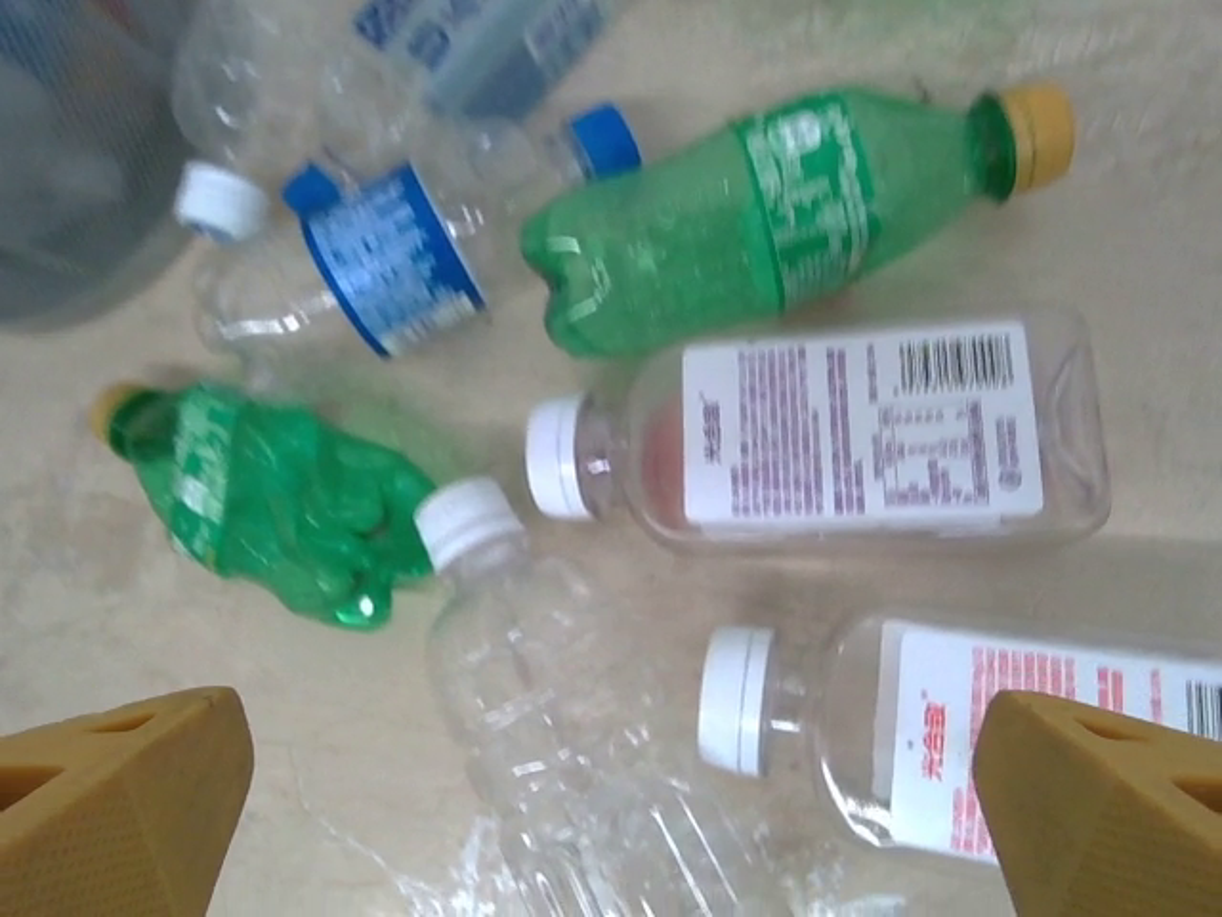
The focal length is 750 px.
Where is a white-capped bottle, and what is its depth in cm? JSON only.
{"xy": [944, 434], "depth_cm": 20.0}
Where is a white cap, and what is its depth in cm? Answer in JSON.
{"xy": [732, 730], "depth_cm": 19.9}
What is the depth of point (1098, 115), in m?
0.24
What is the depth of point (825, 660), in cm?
20.1
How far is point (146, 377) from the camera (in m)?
0.34
